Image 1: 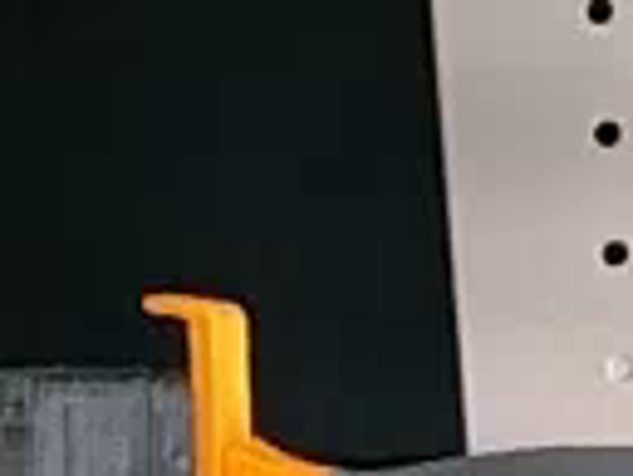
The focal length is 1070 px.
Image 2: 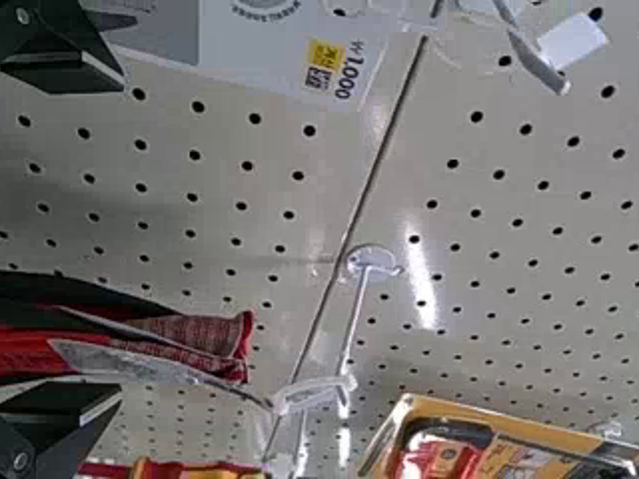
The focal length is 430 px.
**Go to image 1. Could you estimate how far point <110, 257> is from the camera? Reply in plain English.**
I'd say 0.345 m.

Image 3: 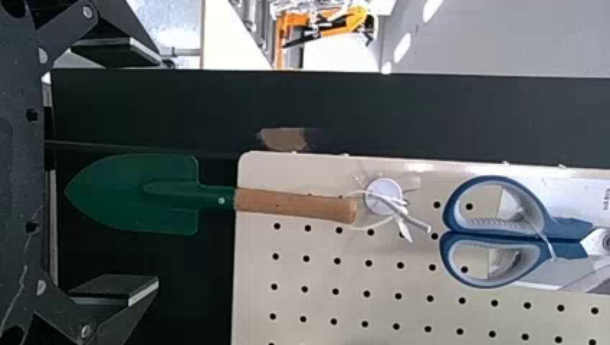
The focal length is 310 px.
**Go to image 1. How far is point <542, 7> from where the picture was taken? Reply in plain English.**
Looks like 0.256 m.

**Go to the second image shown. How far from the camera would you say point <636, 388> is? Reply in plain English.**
Roughly 0.404 m from the viewpoint.

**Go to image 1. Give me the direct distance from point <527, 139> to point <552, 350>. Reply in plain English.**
Estimated: 0.054 m.

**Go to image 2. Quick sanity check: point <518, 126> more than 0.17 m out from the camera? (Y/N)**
Y

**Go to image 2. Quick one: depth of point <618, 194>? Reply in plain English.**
0.256 m or so.

